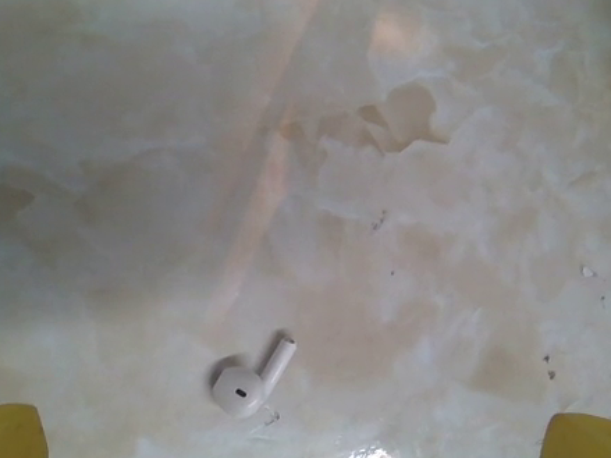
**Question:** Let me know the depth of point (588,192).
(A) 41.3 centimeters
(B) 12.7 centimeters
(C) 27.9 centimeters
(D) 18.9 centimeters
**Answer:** (C) 27.9 centimeters

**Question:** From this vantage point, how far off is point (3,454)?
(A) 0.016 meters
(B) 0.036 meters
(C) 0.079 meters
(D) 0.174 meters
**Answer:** (C) 0.079 meters

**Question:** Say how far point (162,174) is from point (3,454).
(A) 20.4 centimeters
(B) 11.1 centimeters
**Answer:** (B) 11.1 centimeters

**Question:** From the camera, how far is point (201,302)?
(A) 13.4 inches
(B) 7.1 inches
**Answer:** (B) 7.1 inches

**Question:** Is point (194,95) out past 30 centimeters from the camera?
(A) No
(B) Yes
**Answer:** (A) No

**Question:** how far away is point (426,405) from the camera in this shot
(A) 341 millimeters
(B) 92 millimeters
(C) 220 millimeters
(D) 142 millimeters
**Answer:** (C) 220 millimeters

